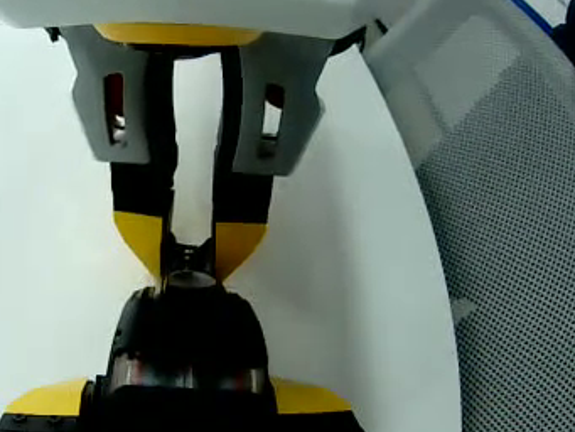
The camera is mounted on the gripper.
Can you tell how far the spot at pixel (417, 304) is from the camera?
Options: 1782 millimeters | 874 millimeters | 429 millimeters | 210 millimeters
210 millimeters
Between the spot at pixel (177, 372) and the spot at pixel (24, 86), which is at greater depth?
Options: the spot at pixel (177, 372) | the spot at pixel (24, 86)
the spot at pixel (24, 86)
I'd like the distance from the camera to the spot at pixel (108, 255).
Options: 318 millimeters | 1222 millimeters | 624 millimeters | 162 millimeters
162 millimeters
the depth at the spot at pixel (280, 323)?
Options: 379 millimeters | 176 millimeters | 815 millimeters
176 millimeters
